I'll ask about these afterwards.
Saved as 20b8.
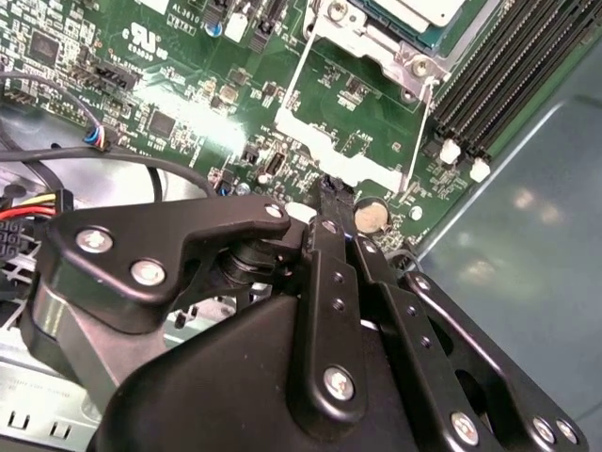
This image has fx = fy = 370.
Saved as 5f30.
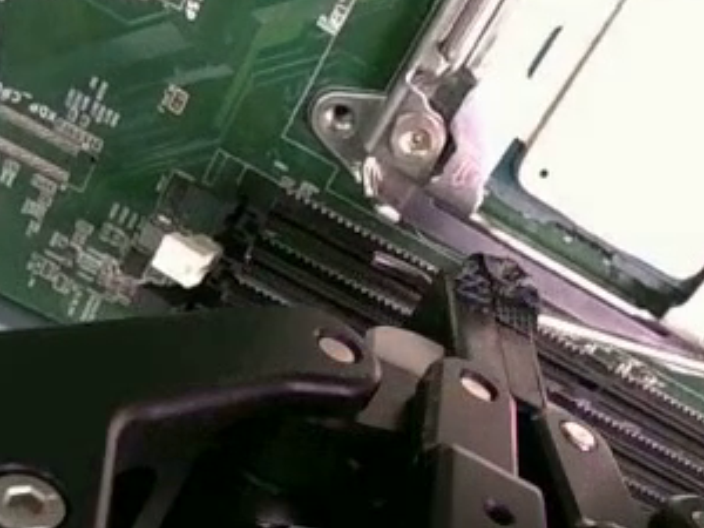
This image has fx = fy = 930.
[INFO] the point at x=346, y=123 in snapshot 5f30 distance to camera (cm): 16.3
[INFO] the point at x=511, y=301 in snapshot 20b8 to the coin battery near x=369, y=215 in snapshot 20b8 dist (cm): 8.3
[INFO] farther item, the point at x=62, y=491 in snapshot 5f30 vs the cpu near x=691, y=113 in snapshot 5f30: cpu near x=691, y=113 in snapshot 5f30
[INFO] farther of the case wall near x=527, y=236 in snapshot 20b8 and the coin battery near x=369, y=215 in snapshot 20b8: coin battery
